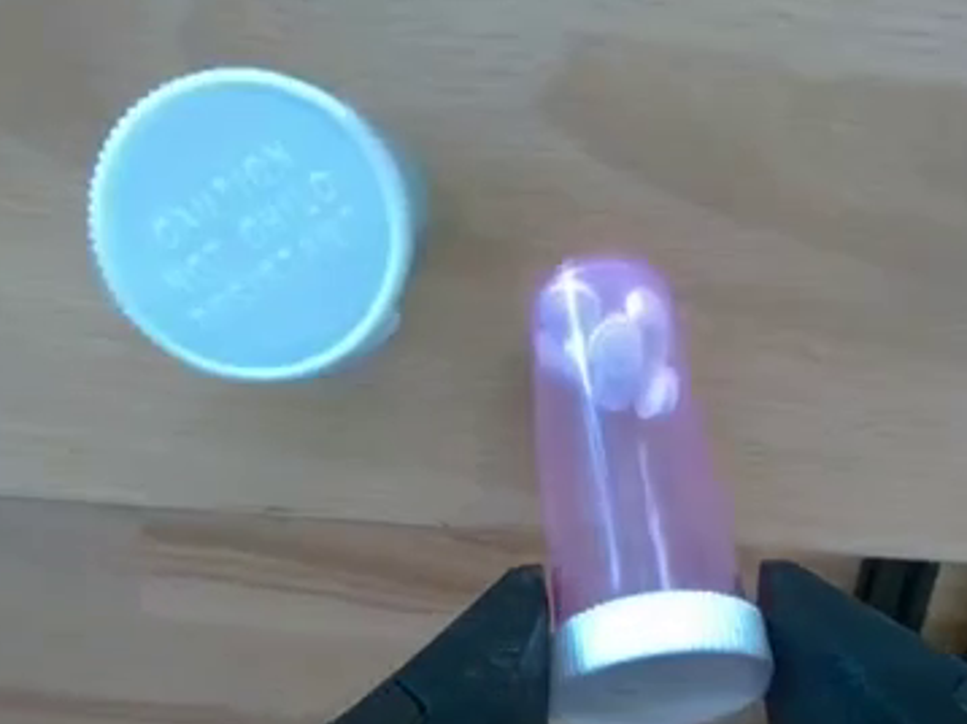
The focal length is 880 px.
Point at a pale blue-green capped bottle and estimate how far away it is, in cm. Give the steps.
Position in the image: (252, 225)
Endpoints: (87, 225), (411, 225)
Apparent size = 411 - 87 = 324 px
Real size ≈ 2.7 cm
Depth = focal length * real size / apparent size = 880 * 2.7 / 324 = 7.3 cm
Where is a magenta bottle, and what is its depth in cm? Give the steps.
Position in the image: (628, 476)
Endpoints: (541, 501), (722, 489)
Apparent size = sqrt((722 - 541)^2 + (501 - 489)^2) = 181 px
Real size ≈ 2.3 cm
Depth = focal length * real size / apparent size = 880 * 2.3 / 181 = 11.2 cm
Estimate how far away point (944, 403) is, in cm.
15.4
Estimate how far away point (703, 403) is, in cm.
14.9
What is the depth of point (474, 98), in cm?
13.0
